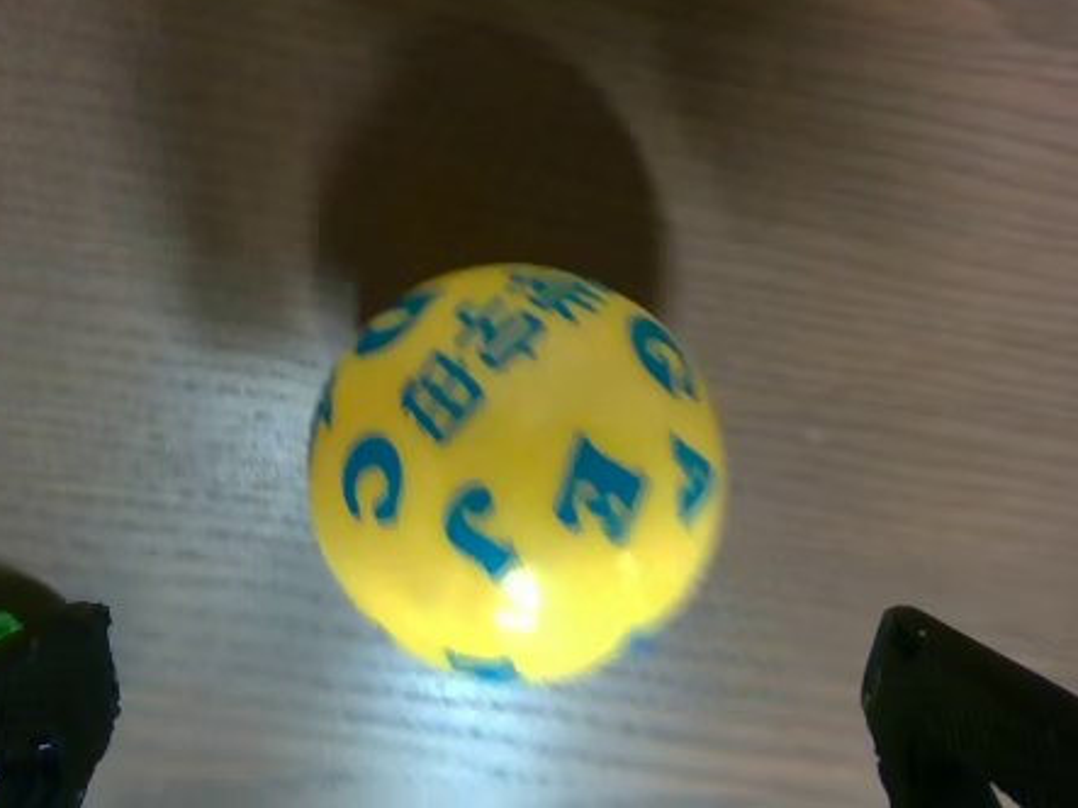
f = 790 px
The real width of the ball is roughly 2.3 inches.
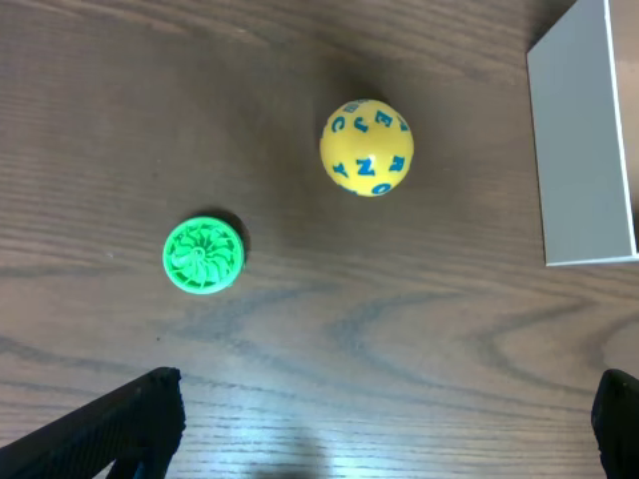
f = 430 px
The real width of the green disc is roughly 2.1 inches.
